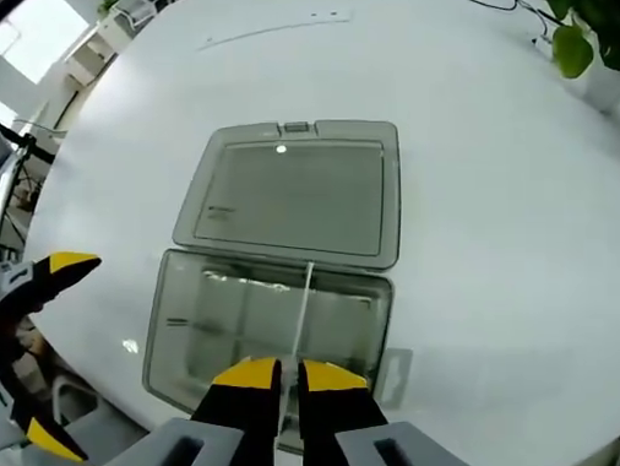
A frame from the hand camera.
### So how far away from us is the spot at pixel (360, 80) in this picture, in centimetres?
About 24.2 centimeters.

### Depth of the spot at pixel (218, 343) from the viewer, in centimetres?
About 18.5 centimeters.

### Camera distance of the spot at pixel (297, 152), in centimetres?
About 19.9 centimeters.

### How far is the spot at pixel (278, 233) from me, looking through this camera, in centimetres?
About 17.6 centimeters.

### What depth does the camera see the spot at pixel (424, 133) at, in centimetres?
About 20.7 centimeters.

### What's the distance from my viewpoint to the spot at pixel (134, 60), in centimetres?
About 44.9 centimeters.

